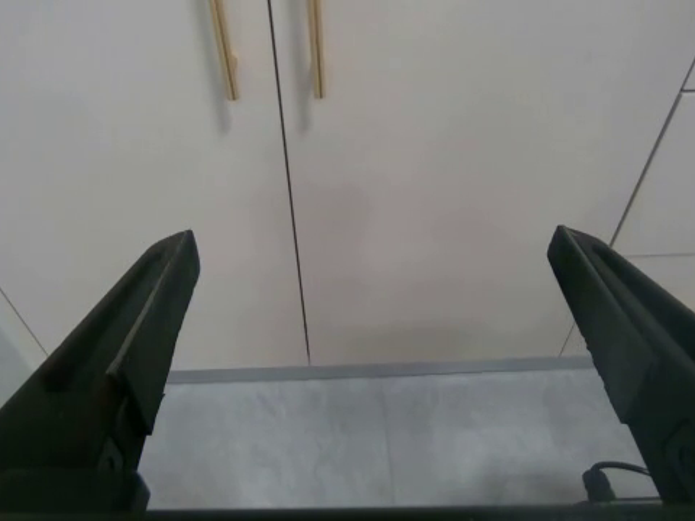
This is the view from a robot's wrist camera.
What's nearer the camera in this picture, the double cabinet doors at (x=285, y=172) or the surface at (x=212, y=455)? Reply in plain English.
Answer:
Depth-wise, of the double cabinet doors at (x=285, y=172) and the surface at (x=212, y=455), the nearer is the double cabinet doors at (x=285, y=172).
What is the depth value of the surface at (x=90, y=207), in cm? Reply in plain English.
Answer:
The z-distance from the camera to the surface at (x=90, y=207) is 53.9 centimetres.
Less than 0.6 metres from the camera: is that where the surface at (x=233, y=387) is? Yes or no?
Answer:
no
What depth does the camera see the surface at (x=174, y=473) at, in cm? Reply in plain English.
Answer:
Along the camera's viewing axis, the surface at (x=174, y=473) is 74.3 centimetres out.
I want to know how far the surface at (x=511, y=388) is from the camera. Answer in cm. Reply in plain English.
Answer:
In camera coordinates, the surface at (x=511, y=388) has a depth of 84.7 centimetres.
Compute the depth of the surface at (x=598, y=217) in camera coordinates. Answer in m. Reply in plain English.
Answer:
The surface at (x=598, y=217) has a depth from the camera of 0.599 metres.
